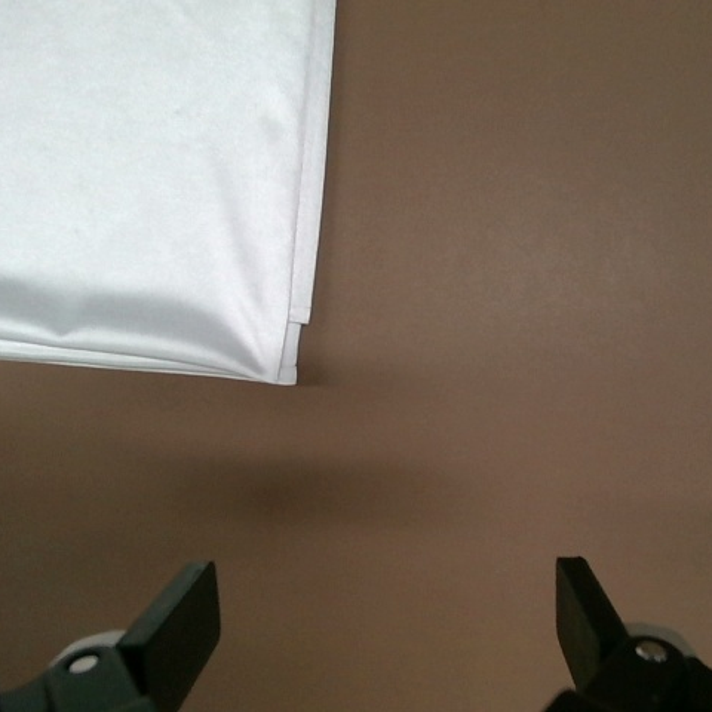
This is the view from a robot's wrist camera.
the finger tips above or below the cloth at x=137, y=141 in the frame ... below
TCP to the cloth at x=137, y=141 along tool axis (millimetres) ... 201
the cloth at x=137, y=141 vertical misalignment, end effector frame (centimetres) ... up 16.8
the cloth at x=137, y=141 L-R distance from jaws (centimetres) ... left 16.1
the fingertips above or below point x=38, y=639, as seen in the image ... above
